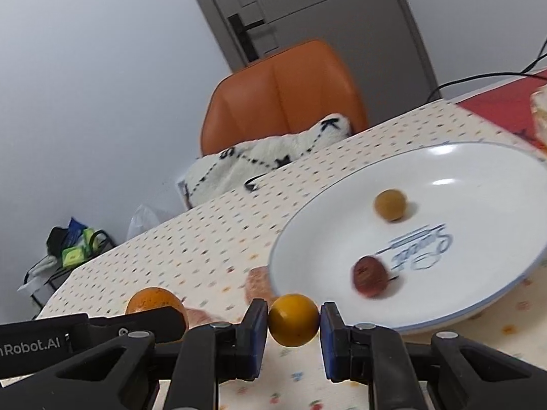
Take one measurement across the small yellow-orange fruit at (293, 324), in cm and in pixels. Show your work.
Actual size ≈ 1.9 cm
Endpoints: (293, 294), (293, 346)
Apparent size = 346 - 294 = 52 px
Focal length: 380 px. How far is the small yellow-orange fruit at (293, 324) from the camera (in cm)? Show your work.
Depth = focal length * actual size / apparent size = 380 * 1.9 / 52 = 13.9 cm
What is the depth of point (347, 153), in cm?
50.8
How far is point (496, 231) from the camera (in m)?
0.228
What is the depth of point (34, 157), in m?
1.670
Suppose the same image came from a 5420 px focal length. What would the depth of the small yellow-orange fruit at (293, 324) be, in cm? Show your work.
Depth = focal length * actual size / apparent size = 5420 * 1.9 / 52 = 198.0 cm
